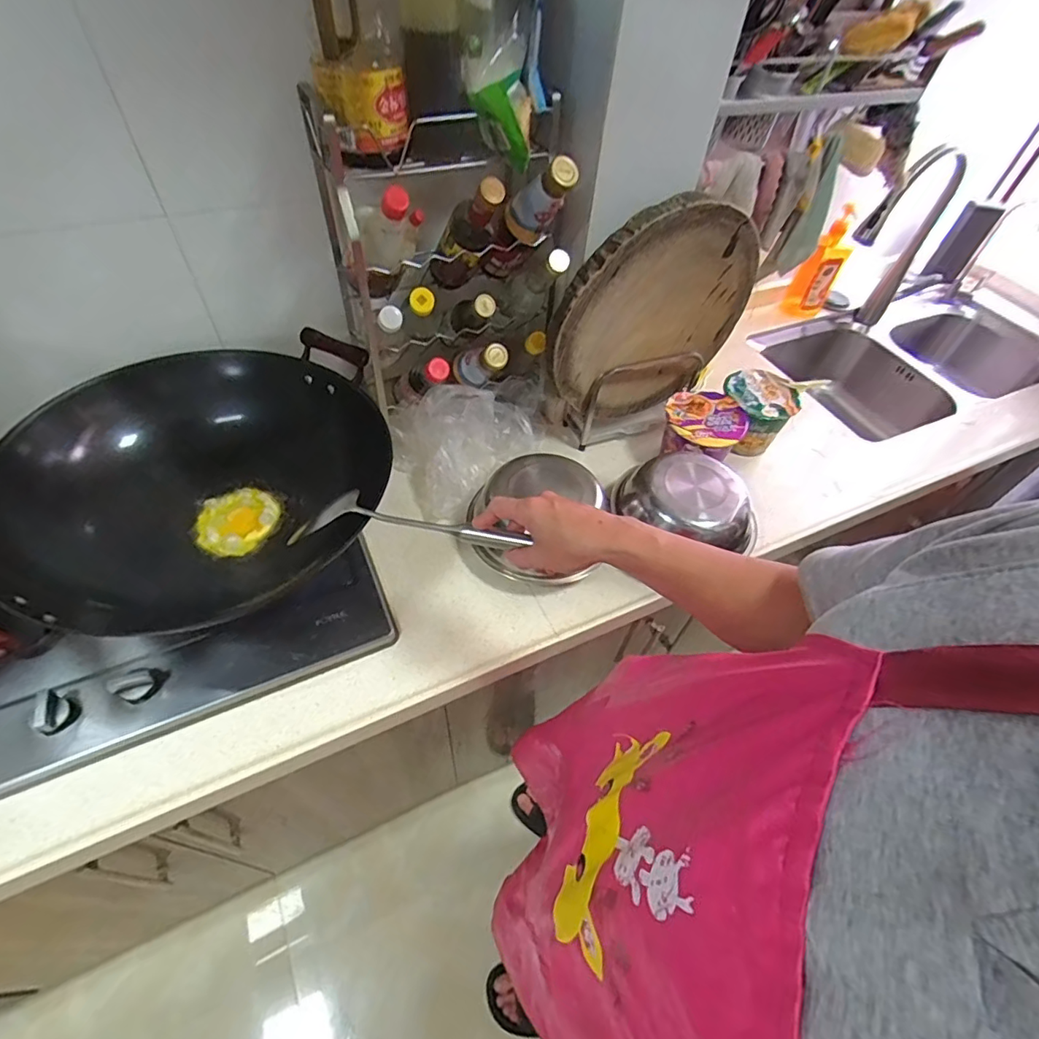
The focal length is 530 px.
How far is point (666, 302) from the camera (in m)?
0.850
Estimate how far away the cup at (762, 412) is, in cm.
102.2
